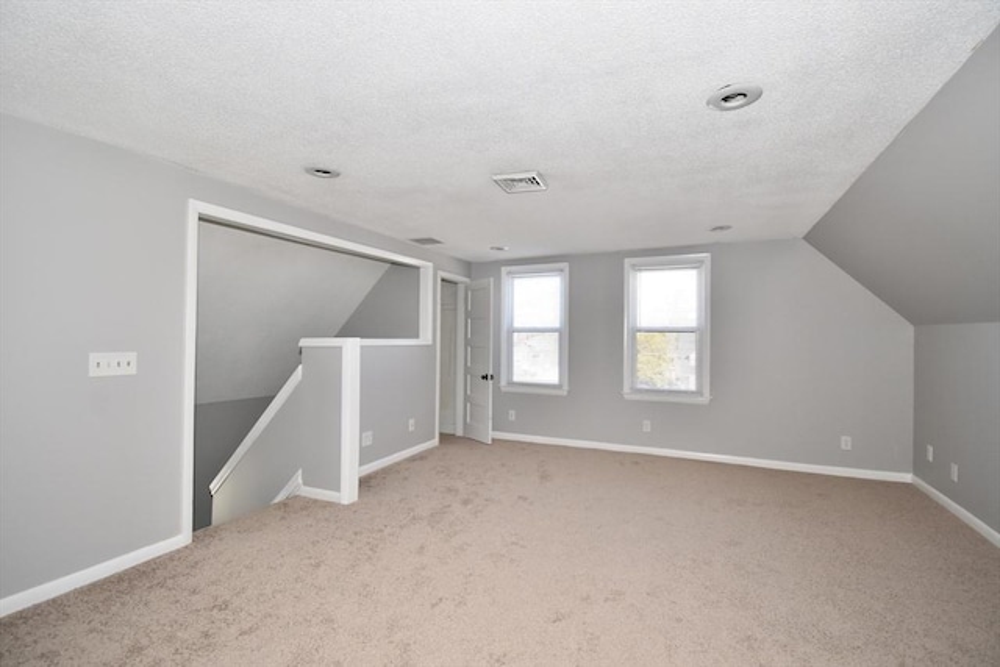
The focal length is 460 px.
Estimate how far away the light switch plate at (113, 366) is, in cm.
258.7
